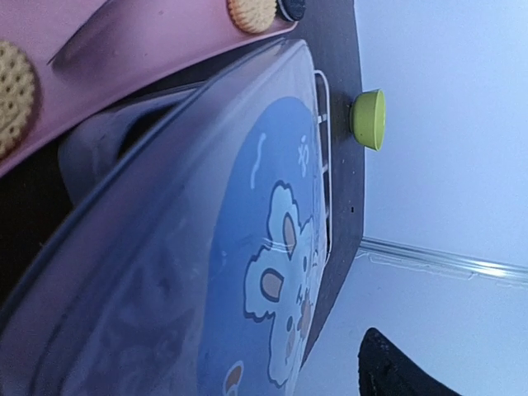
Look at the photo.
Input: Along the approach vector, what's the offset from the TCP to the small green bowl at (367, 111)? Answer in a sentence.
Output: In the gripper's forward direction, the gap from the tips to the small green bowl measures 37.9 cm.
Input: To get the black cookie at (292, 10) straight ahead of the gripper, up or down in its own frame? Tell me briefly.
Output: Go up.
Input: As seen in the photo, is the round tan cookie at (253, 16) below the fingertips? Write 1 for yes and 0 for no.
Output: 0.
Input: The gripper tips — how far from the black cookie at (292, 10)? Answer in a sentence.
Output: The gap between the jaw tips and the black cookie at (292, 10) is about 24.2 cm.
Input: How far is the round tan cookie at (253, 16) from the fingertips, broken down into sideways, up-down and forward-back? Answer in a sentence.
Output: The displacement from the fingertips to the round tan cookie at (253, 16) in the end-effector frame is 1.2 cm left, 13.5 cm up and 14.3 cm forward.
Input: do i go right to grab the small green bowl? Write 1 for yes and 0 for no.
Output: 1
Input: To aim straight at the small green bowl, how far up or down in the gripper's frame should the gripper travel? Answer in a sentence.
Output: Relative to where the jaws point in the wrist view, the small green bowl is 4.3 cm up.
